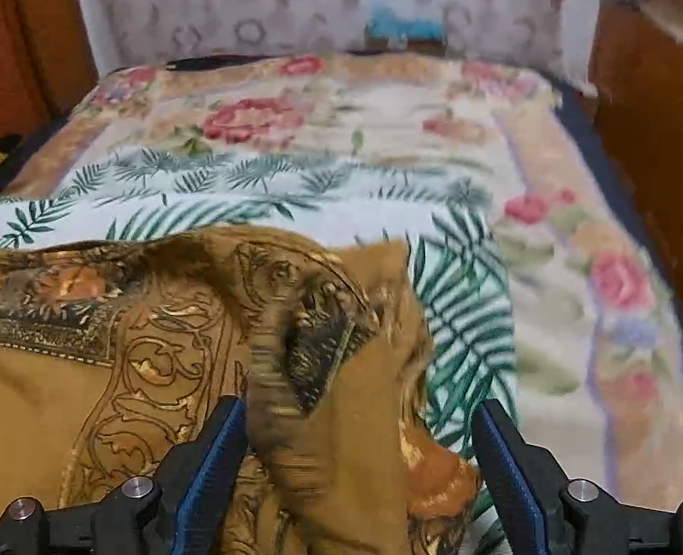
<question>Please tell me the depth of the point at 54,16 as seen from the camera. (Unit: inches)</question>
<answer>52.5 in</answer>
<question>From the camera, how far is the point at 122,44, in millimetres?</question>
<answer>1736 mm</answer>
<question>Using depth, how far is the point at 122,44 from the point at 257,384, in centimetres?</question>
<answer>231.6 cm</answer>
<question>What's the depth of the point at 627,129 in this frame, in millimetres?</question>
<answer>1307 mm</answer>
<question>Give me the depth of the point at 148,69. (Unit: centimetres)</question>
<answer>117.1 cm</answer>
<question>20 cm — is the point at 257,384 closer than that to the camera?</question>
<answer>yes</answer>
